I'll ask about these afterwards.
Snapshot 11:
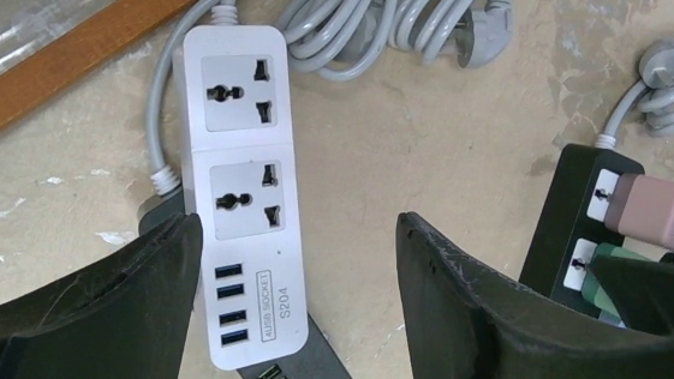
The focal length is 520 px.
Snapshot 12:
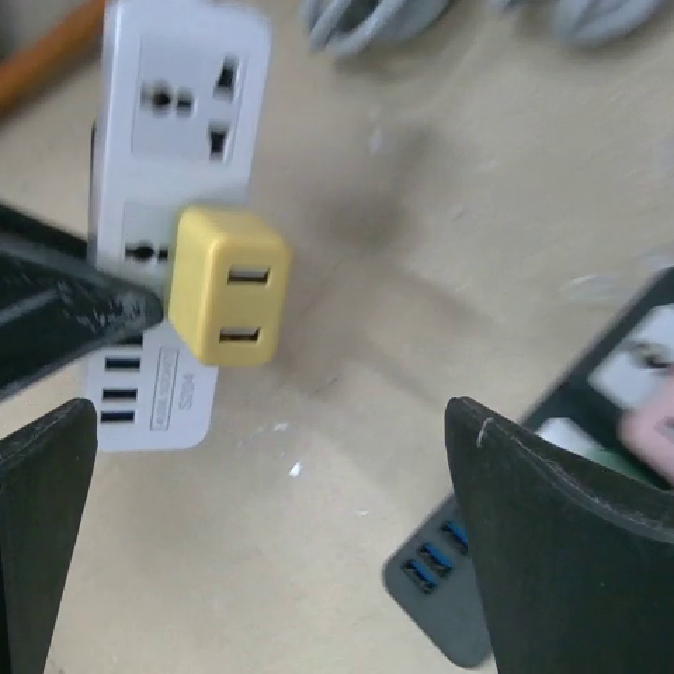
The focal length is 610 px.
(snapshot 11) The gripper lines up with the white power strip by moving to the left.
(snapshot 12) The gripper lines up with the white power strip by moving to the left.
